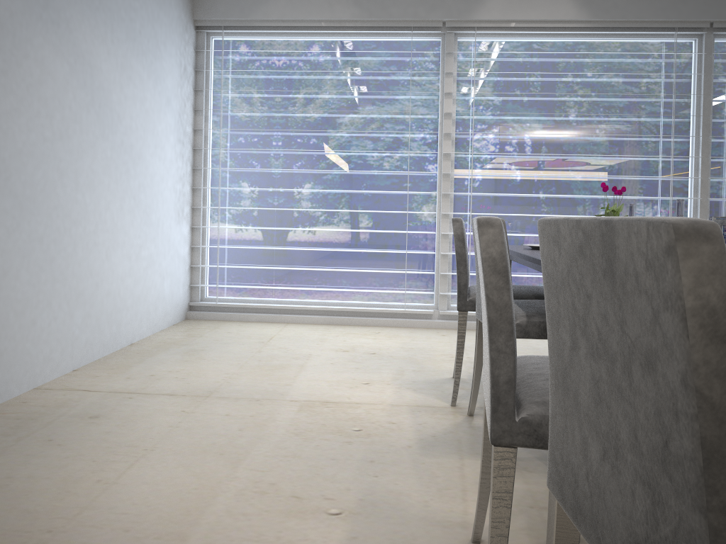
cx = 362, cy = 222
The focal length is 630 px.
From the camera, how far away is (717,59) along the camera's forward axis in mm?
4319

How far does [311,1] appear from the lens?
4.35 metres

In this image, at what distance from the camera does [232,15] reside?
4.39 metres

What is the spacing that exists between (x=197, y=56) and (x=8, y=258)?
2.46 metres

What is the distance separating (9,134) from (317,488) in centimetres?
179

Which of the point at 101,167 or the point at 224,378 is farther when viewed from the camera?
the point at 101,167

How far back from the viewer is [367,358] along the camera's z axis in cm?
335

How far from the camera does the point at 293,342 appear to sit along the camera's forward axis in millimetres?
3710

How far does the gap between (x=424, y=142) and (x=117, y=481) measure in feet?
10.5

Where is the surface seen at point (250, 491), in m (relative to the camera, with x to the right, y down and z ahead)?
(-0.31, 0.73, 1.70)

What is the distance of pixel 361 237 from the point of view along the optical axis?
451cm

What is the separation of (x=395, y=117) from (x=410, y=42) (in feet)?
1.77

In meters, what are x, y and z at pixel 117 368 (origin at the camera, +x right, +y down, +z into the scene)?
(-1.17, 0.70, 2.99)

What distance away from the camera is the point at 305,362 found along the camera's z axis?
322cm

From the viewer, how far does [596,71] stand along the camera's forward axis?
4376 mm

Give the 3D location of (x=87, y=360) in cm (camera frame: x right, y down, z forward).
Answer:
(-135, 68, 307)

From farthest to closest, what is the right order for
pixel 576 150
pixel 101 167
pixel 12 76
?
pixel 576 150, pixel 101 167, pixel 12 76

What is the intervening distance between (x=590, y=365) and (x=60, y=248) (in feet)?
8.68

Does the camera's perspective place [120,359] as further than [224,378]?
Yes

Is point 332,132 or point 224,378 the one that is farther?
point 332,132

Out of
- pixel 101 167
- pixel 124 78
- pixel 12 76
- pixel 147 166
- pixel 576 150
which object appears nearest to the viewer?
pixel 12 76

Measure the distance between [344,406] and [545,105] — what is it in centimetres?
282

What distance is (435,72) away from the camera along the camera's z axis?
14.6 ft
